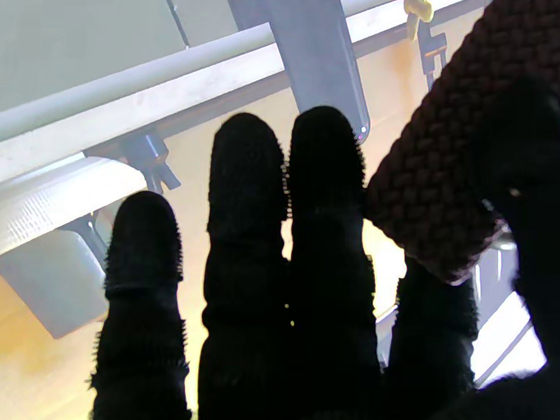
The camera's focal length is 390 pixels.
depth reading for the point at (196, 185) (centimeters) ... 37
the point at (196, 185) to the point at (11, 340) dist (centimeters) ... 20
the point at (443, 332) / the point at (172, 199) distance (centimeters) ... 30
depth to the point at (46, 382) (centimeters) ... 35
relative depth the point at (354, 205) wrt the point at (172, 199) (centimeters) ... -26
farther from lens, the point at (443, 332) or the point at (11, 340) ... point at (11, 340)
